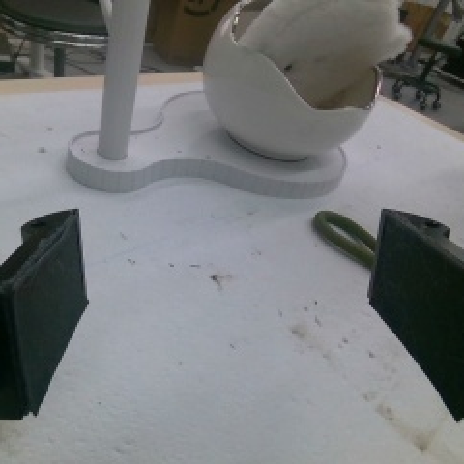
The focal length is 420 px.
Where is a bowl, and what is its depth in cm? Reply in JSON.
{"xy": [289, 130], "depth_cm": 29.7}
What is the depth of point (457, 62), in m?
3.880
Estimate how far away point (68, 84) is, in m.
0.402
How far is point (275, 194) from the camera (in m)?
0.317
